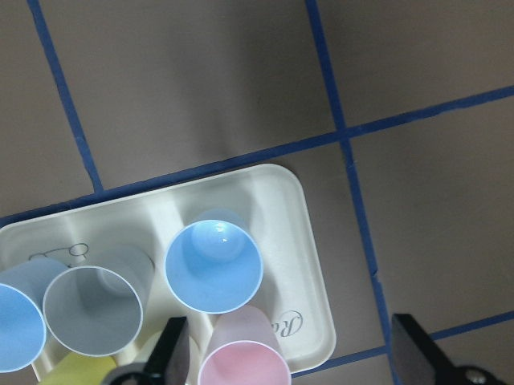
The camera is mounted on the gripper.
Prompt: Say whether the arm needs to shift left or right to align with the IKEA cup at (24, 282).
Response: Confirmed: left.

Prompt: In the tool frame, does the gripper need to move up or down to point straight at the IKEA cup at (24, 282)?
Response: Shift down.

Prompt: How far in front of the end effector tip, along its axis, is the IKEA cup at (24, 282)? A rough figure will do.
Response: 13 centimetres forward.

